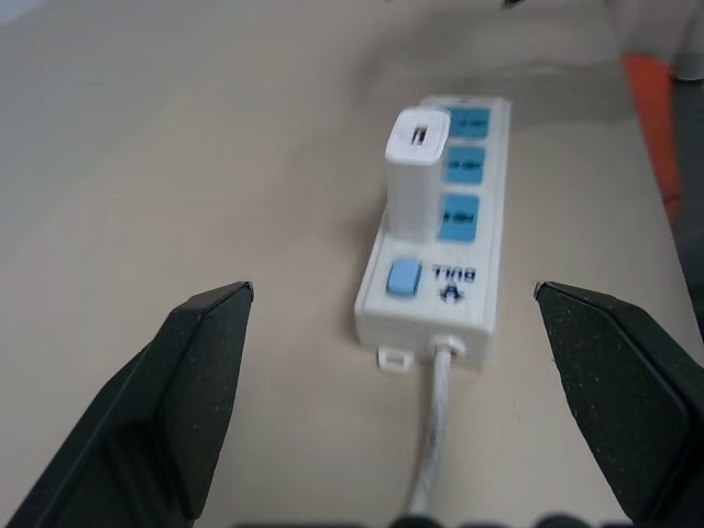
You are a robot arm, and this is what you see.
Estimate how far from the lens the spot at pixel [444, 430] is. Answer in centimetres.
About 17 cm.
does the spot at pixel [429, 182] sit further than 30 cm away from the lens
No.
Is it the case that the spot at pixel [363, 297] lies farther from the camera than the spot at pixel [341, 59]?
No.
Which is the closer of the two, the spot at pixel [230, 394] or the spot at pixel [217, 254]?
The spot at pixel [230, 394] is the nearer one.
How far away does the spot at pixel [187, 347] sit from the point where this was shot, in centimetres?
The camera is 7 cm from the spot at pixel [187, 347].
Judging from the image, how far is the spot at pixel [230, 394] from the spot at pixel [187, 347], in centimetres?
I get 2 cm.
